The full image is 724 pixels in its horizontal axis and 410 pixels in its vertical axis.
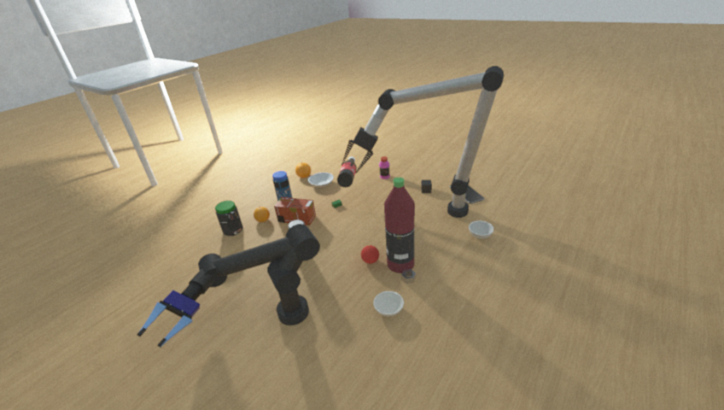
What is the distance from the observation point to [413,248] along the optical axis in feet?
3.740

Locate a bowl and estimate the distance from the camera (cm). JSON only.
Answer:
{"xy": [481, 229], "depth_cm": 130.4}

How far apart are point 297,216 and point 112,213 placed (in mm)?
845

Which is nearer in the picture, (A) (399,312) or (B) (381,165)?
(A) (399,312)

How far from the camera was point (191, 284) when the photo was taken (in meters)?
0.993

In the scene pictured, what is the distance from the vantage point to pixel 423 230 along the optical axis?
133.5cm

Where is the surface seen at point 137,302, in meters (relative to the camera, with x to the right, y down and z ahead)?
(-0.689, 0.300, 1.145)

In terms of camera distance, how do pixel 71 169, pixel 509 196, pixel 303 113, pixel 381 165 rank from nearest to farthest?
pixel 509 196
pixel 381 165
pixel 71 169
pixel 303 113

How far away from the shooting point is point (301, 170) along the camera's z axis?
5.498 feet

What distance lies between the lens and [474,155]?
1.246 meters

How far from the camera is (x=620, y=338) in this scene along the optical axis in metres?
0.921

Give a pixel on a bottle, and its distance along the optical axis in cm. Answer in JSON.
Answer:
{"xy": [347, 172], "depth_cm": 136.1}

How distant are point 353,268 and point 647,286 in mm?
841

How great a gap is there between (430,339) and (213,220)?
3.184 feet

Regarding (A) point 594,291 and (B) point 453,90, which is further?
(B) point 453,90

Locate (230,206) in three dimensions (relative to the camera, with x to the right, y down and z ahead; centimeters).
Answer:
(-47.2, 0.5, 134.5)

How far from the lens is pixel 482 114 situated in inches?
45.40

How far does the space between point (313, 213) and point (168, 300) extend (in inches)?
24.14

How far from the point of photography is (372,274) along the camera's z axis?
1.169 meters

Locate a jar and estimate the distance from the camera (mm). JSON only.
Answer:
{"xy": [229, 218], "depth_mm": 1344}
